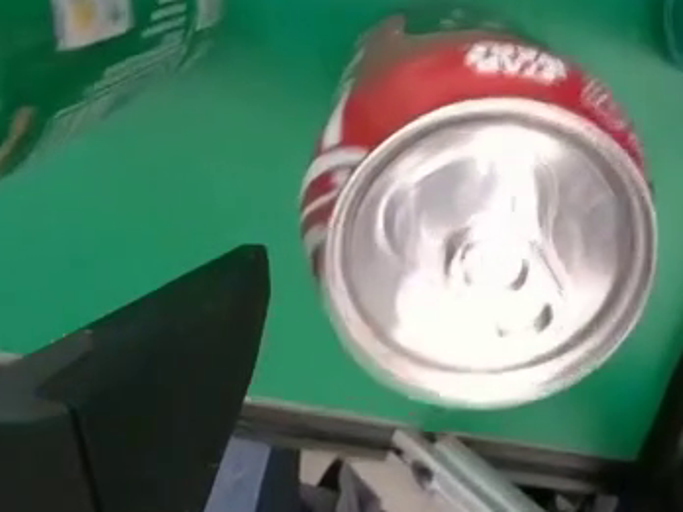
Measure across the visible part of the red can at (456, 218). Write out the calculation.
Actual size ≈ 5.9 cm
Opposite edges: (302, 204), (654, 236)
Apparent size = √((654 − 302)² + (236 − 204)²) = 353 px
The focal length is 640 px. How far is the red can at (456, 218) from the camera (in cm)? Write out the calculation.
Depth = focal length × actual size / apparent size = 640 × 5.9 / 353 = 10.7 cm
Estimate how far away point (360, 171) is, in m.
0.10
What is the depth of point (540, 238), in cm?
10.3
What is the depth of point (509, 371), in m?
0.11
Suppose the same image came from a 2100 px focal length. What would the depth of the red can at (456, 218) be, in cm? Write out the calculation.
Depth = focal length × actual size / apparent size = 2100 × 5.9 / 353 = 35.1 cm
